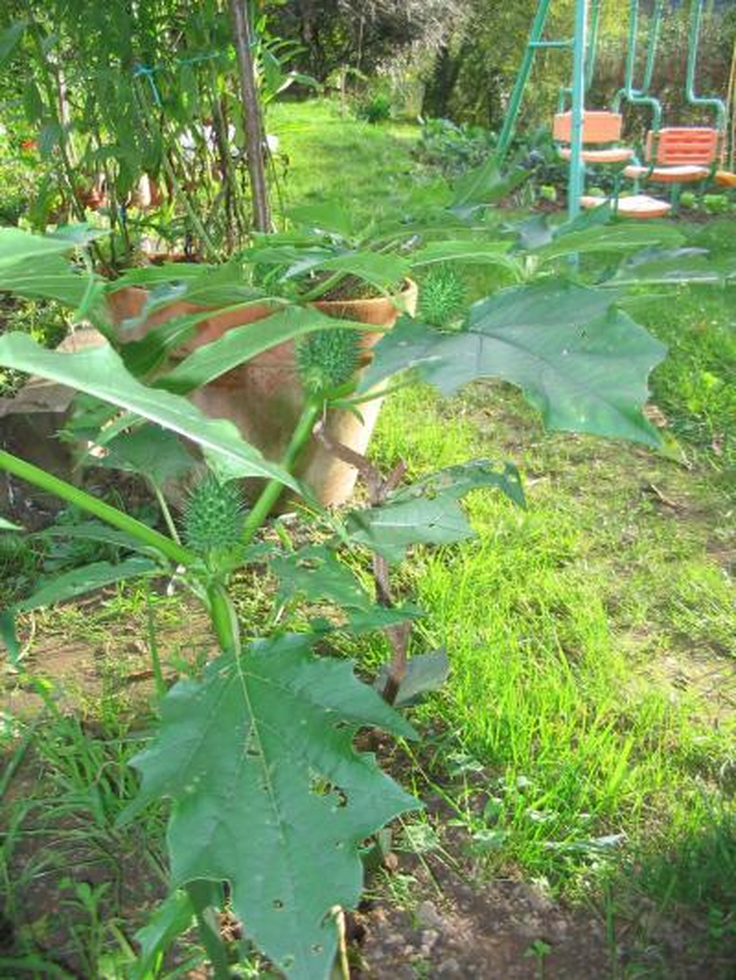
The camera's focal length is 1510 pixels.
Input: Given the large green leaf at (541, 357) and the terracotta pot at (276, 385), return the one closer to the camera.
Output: That's the large green leaf.
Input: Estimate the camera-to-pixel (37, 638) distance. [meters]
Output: Looks like 1.89m.
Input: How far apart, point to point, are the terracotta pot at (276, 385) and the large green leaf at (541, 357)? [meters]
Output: roughly 1.09m
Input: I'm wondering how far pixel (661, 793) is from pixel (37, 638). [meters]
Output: Estimated: 0.81m.
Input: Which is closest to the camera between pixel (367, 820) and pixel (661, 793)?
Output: That's pixel (367, 820).
